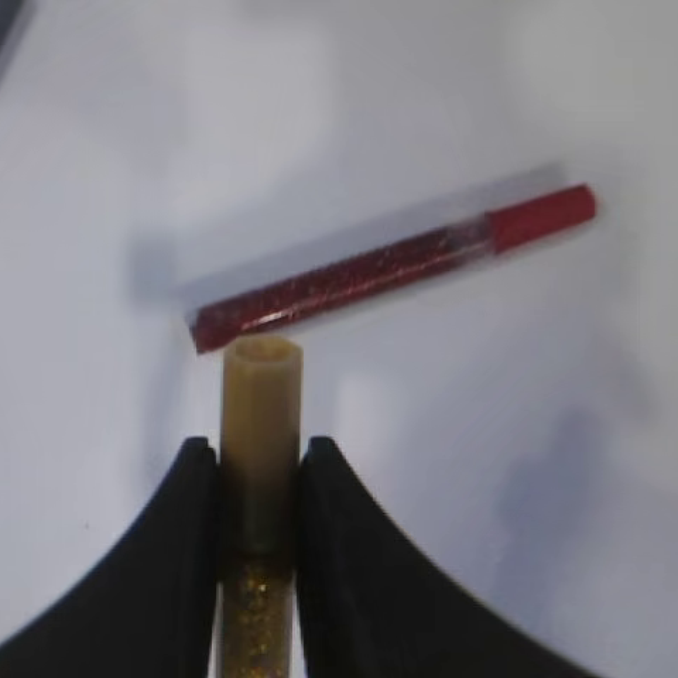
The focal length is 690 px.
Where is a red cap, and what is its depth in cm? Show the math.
Position in the image: (520, 225)
Endpoints: (493, 233), (594, 203)
Span in the image = √((594 − 493)² + (233 − 203)²) = 105 px
Real span ≈ 3.3 cm
Depth = focal length × real span ÷ span in the image = 690 × 3.3 ÷ 105 = 21.7 cm
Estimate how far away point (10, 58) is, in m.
0.222
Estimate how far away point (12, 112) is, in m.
0.223
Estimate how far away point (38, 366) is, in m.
0.226
